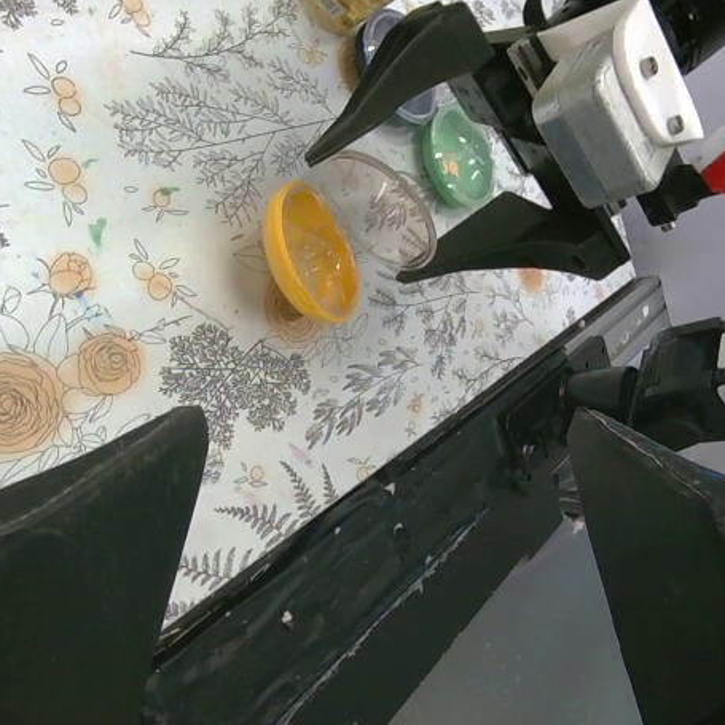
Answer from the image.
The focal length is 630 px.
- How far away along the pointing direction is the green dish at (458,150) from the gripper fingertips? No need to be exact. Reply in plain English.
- I'd say 13in.
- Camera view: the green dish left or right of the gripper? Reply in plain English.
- Confirmed: right.
